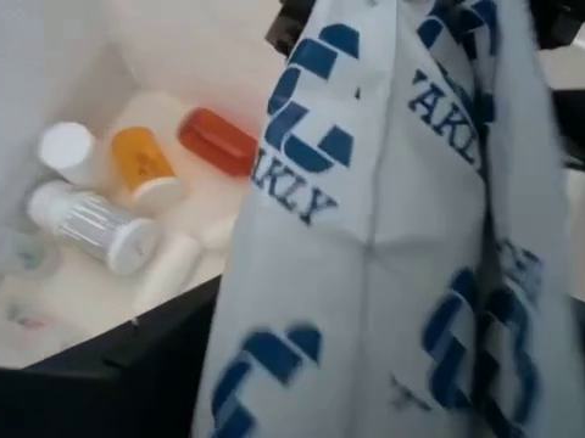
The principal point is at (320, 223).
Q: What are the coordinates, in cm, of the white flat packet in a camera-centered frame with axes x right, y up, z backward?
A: (1.2, -0.1, -6.5)
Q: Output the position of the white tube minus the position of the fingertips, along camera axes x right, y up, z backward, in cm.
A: (-13.3, -1.4, -22.8)
